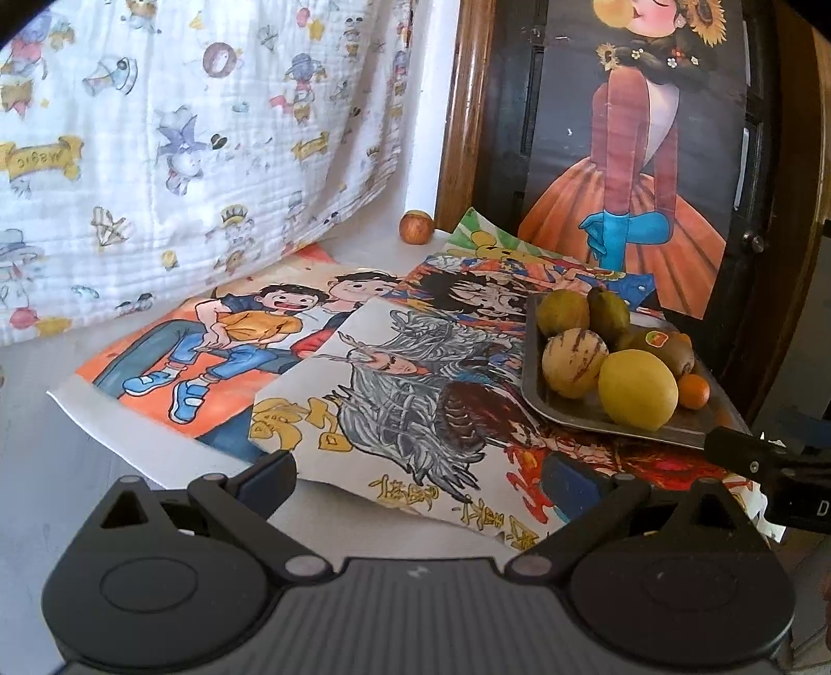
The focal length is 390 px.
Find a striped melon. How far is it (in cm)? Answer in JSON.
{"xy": [574, 362], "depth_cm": 25.5}
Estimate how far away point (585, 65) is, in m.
0.70
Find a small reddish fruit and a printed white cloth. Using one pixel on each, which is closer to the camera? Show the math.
Small reddish fruit: pixel (416, 227), depth ≈ 69.1 cm
Printed white cloth: pixel (172, 135), depth ≈ 21.3 cm
Compare the depths: 21.3 < 69.1
Closer to the camera: printed white cloth
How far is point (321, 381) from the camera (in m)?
0.25
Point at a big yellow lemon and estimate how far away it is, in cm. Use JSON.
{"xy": [638, 390], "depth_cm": 22.1}
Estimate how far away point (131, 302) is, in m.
0.24
